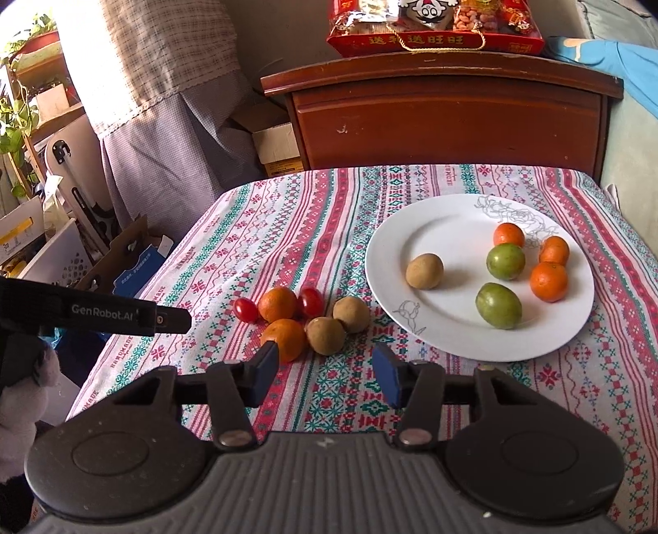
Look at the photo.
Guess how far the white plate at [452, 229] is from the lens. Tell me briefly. It's roughly 28.2 cm from the lens.
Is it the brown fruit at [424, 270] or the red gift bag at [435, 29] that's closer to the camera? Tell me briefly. The brown fruit sits closer.
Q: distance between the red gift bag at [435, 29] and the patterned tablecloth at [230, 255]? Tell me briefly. I get 51.5 cm.
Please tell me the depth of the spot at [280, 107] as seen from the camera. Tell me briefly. The camera is 76.1 cm from the spot at [280, 107].
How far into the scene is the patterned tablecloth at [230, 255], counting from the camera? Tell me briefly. 34.0 cm from the camera.
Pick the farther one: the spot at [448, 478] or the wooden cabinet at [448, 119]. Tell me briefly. It's the wooden cabinet at [448, 119].
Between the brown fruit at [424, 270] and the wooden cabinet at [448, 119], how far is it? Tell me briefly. ~23.9 cm
